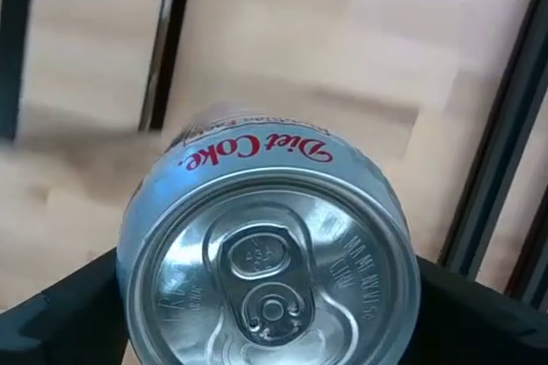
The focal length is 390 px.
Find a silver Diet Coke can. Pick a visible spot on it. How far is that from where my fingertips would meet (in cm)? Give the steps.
Where the fingertips would meet: pixel (263, 263), depth ~ 10.9 cm
Silver Diet Coke can: pixel (267, 265), depth ~ 7.9 cm
Forward = object depth - fingertip depth = 7.9 - 10.9 = -3.0 cm
Right of the fingertips ~ -0.2 cm
Down from the fingertips ~ -0.5 cm
Total distance = sqrt(forward**2 + right**2 + down**2) = sqrt((-3.0)**2 + (-0.2)**2 + (-0.5)**2) = 3.0 cm
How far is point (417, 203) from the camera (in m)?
0.30
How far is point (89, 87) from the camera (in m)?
0.32
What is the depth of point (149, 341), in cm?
8.2
